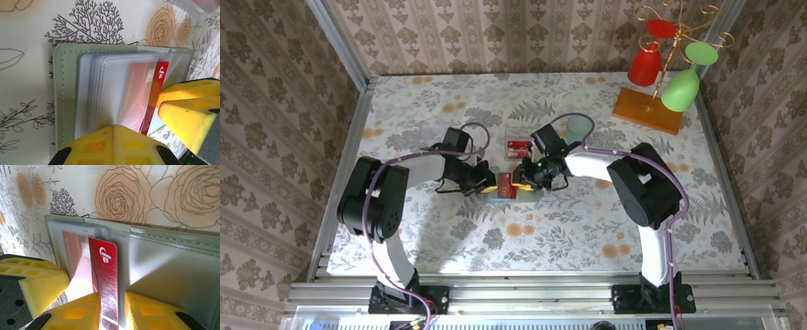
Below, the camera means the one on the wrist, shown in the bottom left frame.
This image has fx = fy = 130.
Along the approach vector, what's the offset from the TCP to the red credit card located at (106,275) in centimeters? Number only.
0.8

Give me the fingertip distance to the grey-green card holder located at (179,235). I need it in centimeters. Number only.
6.0

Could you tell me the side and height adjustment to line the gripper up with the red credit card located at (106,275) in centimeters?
left 0.4 / up 1.4

